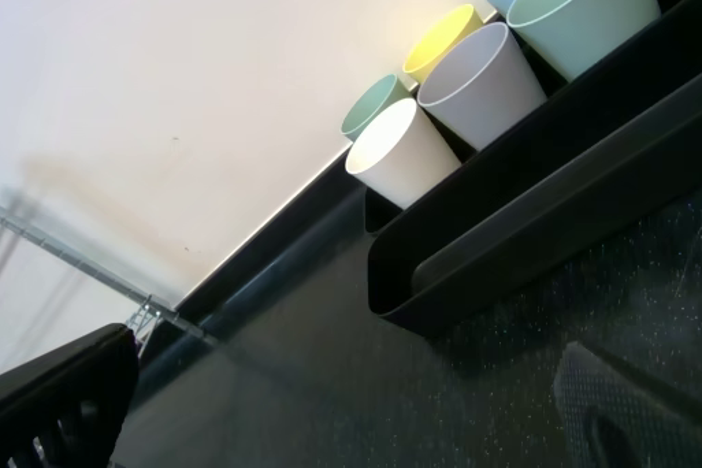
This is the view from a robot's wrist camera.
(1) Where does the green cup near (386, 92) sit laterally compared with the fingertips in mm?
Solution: 36 to the right
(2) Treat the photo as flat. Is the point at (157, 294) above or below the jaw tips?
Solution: above
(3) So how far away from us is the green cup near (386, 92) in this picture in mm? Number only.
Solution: 438
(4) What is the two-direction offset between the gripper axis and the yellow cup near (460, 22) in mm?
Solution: 97 to the right; 58 up
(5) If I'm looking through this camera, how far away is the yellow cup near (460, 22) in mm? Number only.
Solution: 391
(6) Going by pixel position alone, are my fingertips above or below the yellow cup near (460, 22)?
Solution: below
